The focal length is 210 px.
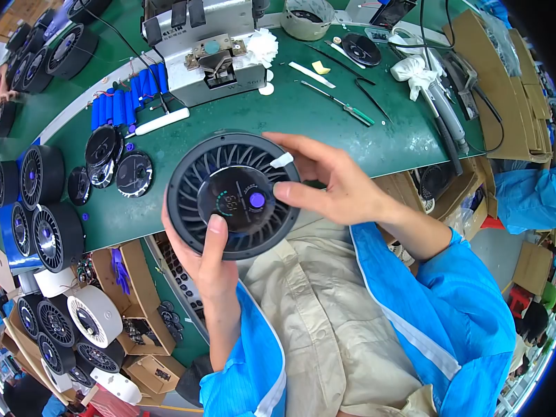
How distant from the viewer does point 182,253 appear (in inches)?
9.06

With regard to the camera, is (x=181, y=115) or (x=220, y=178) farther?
(x=181, y=115)

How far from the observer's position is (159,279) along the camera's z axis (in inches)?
15.85

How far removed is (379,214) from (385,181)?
0.532m

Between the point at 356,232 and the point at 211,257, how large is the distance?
1.048 feet

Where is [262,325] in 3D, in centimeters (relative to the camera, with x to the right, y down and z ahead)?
(-1.9, 17.2, 28.0)

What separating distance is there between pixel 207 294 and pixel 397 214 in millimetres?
252

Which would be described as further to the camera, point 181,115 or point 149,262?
point 149,262

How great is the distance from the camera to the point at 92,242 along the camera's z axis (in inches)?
11.81

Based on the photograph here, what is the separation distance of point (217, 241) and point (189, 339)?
40.0cm

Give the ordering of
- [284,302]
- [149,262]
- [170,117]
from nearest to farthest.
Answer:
[170,117], [284,302], [149,262]

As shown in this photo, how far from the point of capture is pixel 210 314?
0.842ft

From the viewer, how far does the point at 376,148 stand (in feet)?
1.021

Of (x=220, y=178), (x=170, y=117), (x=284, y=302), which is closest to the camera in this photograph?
(x=220, y=178)

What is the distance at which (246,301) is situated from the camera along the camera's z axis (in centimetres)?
34.4

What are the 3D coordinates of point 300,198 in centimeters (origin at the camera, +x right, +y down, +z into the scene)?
(2.3, -1.0, 21.0)

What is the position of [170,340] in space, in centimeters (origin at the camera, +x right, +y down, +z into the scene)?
(-25.6, 32.4, 39.6)

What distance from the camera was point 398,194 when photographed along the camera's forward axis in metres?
0.644

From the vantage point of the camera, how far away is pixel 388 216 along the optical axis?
234 mm

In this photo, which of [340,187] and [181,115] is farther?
[181,115]

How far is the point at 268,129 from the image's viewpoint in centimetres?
29.9

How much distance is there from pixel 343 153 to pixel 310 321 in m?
0.217

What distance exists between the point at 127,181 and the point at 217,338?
0.966 feet
